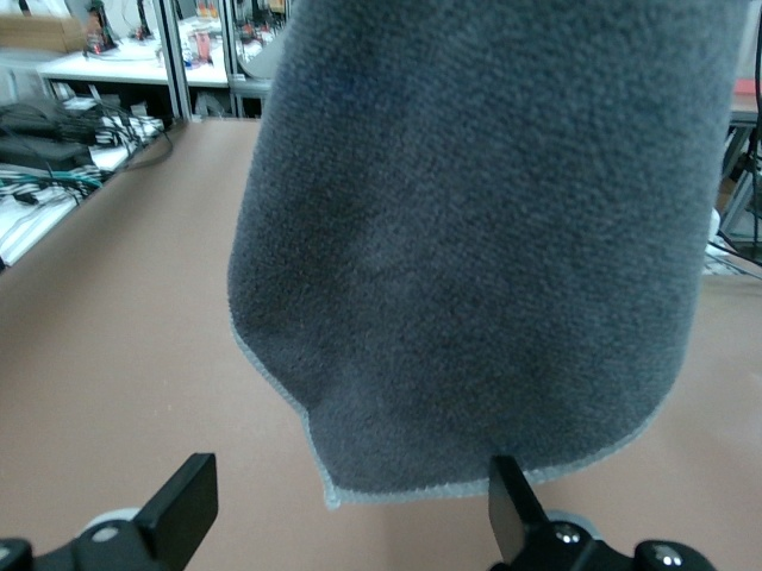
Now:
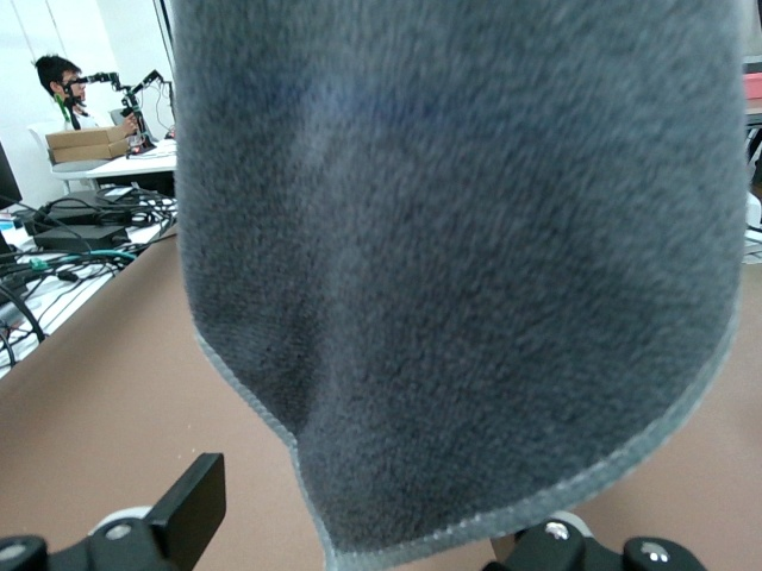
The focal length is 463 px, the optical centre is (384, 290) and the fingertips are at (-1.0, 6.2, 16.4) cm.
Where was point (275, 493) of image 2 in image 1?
[260, 440]
